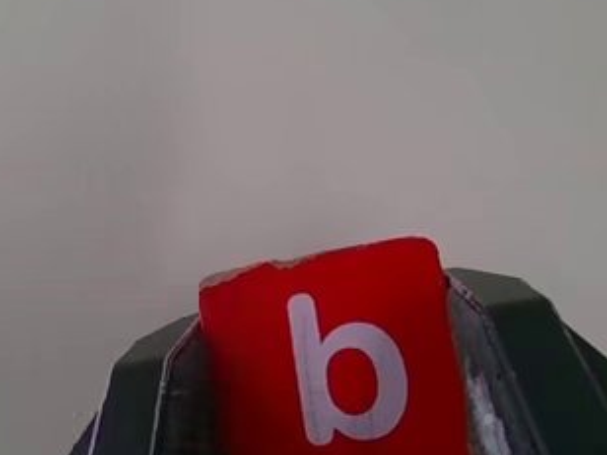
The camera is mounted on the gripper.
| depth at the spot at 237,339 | 0.098 m |
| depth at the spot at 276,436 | 0.096 m |
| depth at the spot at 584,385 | 0.071 m |
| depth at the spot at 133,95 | 0.149 m |
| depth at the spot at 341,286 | 0.099 m |
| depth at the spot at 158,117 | 0.148 m |
